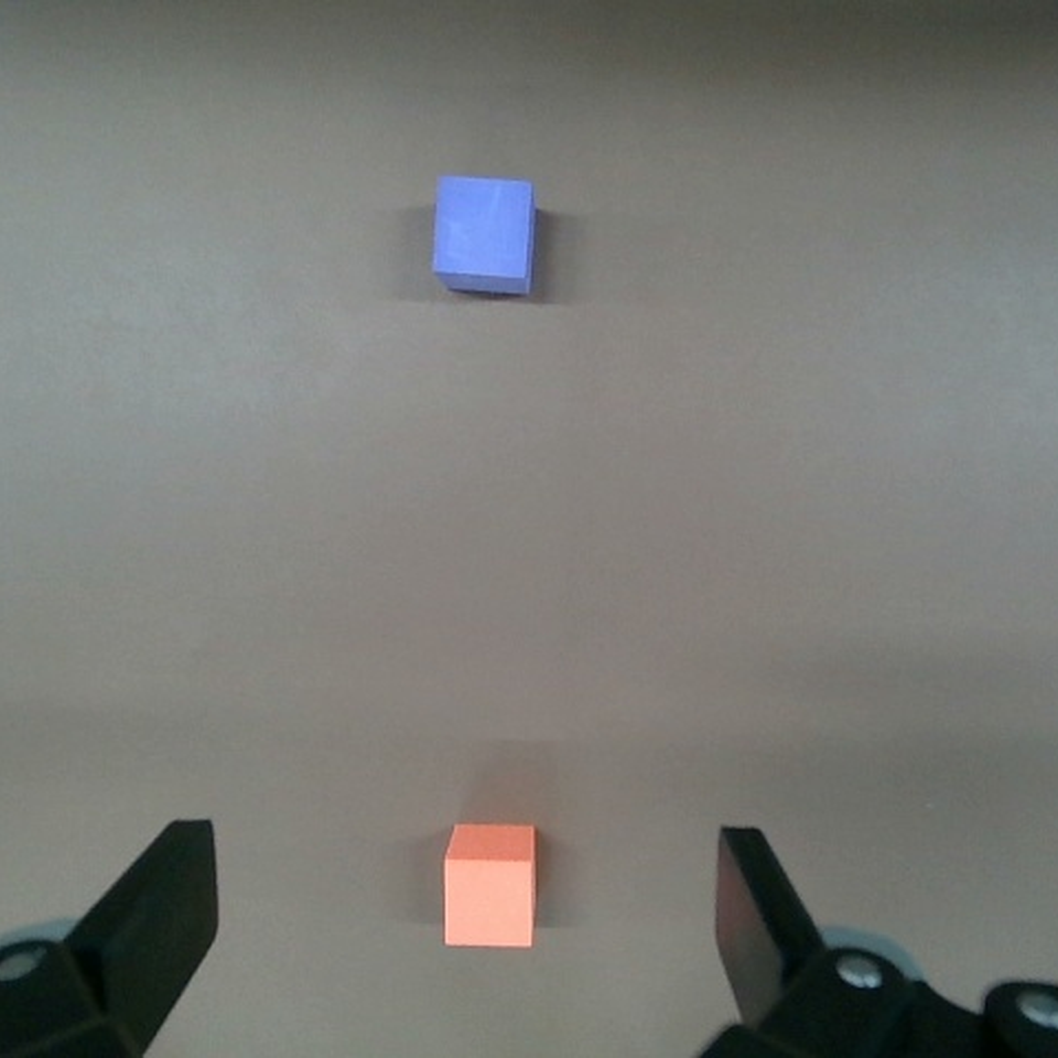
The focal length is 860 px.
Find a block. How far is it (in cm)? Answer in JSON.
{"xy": [488, 854], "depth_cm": 60.5}
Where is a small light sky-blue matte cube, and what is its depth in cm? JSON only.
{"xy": [483, 252], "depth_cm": 54.3}
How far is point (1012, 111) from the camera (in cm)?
57.7
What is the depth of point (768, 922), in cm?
11.7
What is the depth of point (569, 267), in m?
0.60
